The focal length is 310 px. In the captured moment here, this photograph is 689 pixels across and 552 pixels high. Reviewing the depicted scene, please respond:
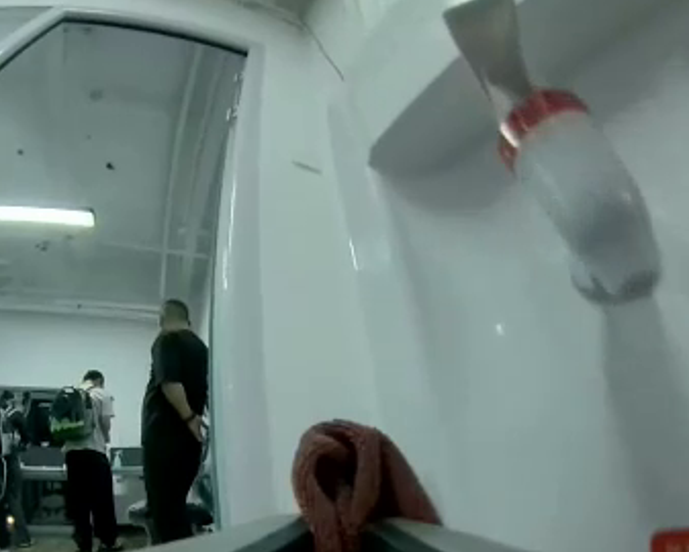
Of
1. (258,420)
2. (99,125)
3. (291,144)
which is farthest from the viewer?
(99,125)

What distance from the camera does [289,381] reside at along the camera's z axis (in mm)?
532

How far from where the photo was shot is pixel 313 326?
623 mm

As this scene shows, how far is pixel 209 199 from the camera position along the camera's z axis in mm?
3252

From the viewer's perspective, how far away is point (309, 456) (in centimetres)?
9.0

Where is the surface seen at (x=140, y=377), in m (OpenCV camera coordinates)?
(-2.729, 1.201, 3.490)

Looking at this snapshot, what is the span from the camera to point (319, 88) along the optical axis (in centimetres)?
114.6

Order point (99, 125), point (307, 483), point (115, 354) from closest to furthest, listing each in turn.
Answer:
point (307, 483) → point (99, 125) → point (115, 354)

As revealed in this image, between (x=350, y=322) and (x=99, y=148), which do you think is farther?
(x=99, y=148)

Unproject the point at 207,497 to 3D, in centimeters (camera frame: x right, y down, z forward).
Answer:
(-87.1, 131.8, 147.5)

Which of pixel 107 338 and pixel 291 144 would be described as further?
pixel 107 338

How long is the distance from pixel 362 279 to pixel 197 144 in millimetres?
2872

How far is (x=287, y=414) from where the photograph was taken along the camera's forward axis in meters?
0.497

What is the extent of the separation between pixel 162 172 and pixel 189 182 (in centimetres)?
33.6

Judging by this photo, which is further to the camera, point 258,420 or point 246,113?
point 246,113

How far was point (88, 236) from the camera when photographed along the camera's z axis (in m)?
3.198

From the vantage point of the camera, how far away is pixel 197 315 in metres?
4.028

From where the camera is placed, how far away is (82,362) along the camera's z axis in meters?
3.229

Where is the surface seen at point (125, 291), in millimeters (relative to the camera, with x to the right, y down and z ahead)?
(-3001, 66, 3797)

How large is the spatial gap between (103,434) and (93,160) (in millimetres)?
2698

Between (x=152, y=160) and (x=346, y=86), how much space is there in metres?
2.892

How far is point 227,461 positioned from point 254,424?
2.98 inches

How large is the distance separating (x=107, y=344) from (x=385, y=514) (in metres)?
4.756
